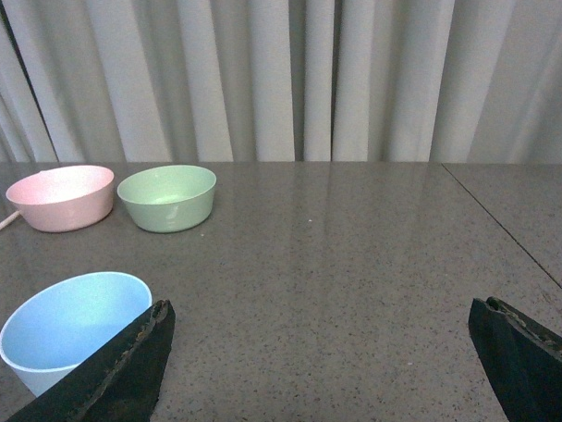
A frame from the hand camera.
Does the green bowl at (162, 210) fall outside a 200 mm radius around the gripper's fingertips? Answer in JSON.
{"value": true}

Seen from the wrist camera, is moving the pale pink round bowl at (69, 202) toward the green bowl at (162, 210) a move to the right or to the left? Answer in JSON.
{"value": "right"}

From where the camera sits, is the blue cup at (71, 317) closer or farther than the green bowl at (162, 210)? Answer in JSON.
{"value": "closer"}

Going sideways, which direction moves the gripper toward the blue cup at (71, 317): right or left? Answer in JSON.
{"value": "left"}

Does pushing the gripper 160 mm ahead make its fingertips undershoot the pale pink round bowl at (69, 202)? Answer in JSON.
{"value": true}

Should the gripper move down or up in the image if it needs to back off from the blue cup at (71, 317)? Answer in JSON.
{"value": "up"}

Moving the pale pink round bowl at (69, 202) toward the blue cup at (71, 317): up or down, as seen in the picture? Answer in JSON.
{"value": "down"}

